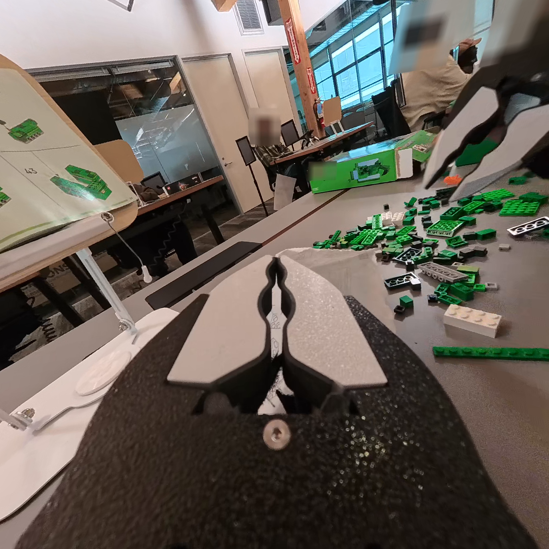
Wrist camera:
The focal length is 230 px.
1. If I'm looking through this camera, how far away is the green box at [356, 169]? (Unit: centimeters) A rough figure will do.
About 63 cm.
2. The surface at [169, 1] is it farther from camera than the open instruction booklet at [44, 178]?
Yes.
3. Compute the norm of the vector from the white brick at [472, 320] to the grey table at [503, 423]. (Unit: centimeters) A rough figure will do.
About 7 cm.
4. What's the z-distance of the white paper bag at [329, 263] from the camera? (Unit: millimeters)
About 167 mm.
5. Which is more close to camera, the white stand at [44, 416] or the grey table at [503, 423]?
The grey table.
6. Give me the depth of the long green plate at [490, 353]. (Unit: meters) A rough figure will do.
About 0.16 m.
